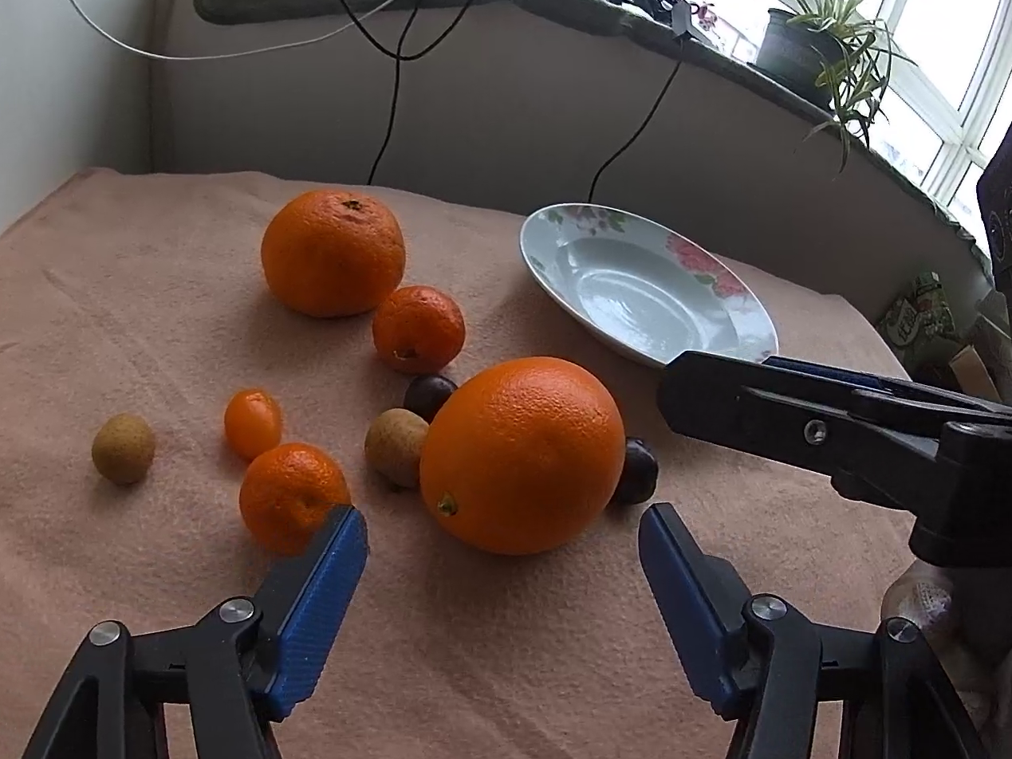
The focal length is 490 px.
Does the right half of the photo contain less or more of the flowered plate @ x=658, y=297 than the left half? More.
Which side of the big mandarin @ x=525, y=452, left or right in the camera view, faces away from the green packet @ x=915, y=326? Left.
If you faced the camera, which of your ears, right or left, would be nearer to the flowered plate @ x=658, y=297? Left.
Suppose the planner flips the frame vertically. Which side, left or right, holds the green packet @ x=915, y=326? Right.
